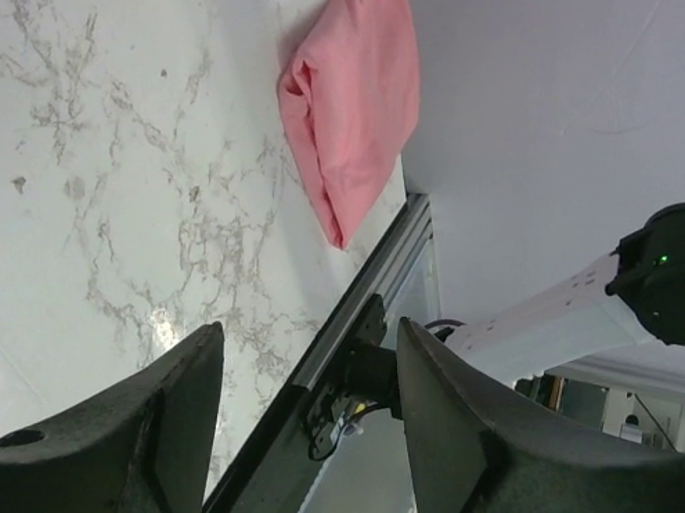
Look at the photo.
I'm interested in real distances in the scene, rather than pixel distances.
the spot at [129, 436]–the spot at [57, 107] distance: 26 centimeters
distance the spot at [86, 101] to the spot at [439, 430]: 27 centimeters
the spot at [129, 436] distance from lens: 7 centimeters
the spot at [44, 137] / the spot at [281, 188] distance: 23 centimeters
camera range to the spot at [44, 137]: 27 centimeters
